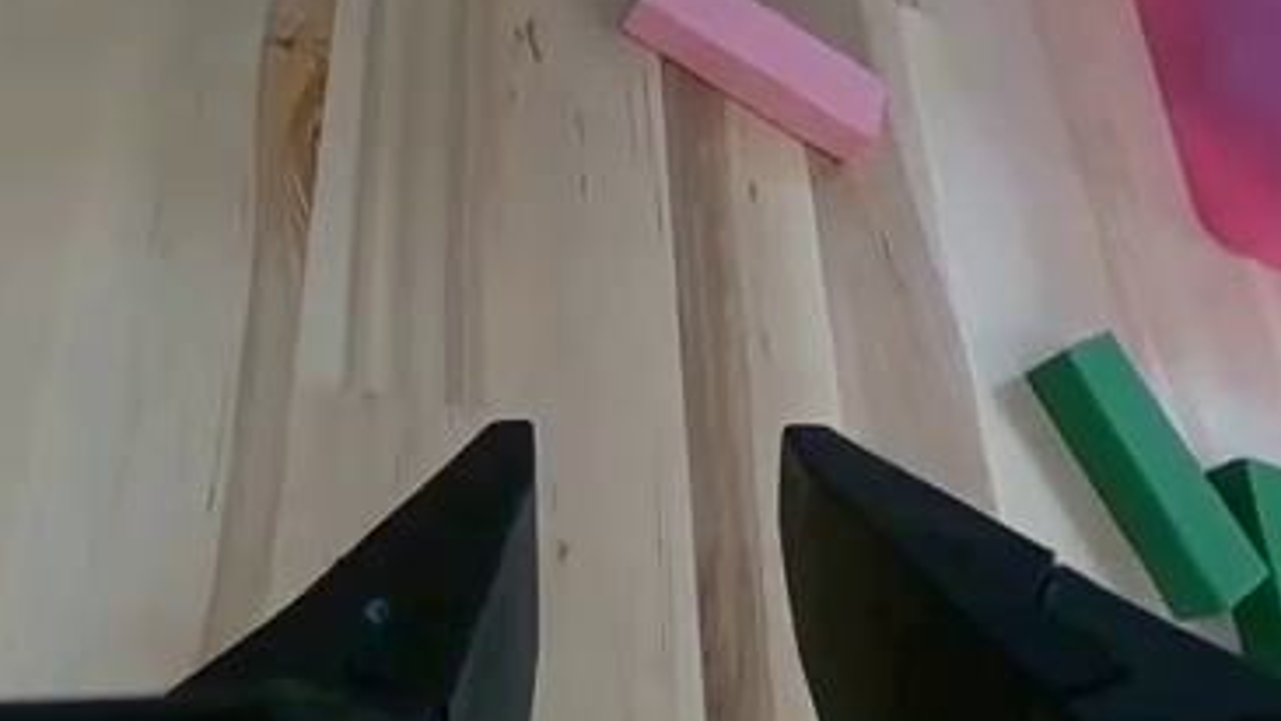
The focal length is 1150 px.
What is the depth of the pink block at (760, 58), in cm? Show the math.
Real size ≈ 2.6 cm
Edge pixels: (736, 100), (785, 19)
Size in the image = √((785 − 736)² + (100 − 19)²) = 95 px
Distance from the camera = focal length × real size / size in the image = 1150 × 2.6 / 95 = 31.5 cm
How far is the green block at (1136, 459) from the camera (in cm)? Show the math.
Real size ≈ 7.3 cm
Edge pixels: (1067, 351), (1231, 608)
Size in the image = √((1231 − 1067)² + (608 − 351)²) = 305 px
Distance from the camera = focal length × real size / size in the image = 1150 × 7.3 / 305 = 27.5 cm
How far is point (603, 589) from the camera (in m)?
0.230
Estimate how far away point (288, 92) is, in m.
0.255
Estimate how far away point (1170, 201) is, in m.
0.379
